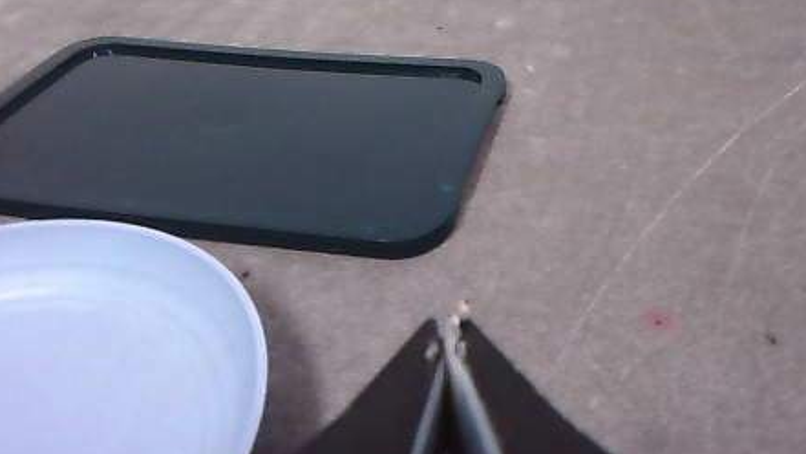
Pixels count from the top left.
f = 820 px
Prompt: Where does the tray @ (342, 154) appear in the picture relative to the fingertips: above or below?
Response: above

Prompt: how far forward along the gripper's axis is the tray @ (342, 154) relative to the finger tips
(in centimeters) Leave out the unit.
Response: 25.9

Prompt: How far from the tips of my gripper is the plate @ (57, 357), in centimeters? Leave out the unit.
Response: 22.6

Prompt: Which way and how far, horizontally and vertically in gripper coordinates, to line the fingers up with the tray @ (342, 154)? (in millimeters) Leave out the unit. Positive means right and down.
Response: -50, 56

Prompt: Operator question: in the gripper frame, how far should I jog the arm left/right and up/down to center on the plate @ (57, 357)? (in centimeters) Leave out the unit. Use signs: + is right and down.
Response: -14.0, 9.5

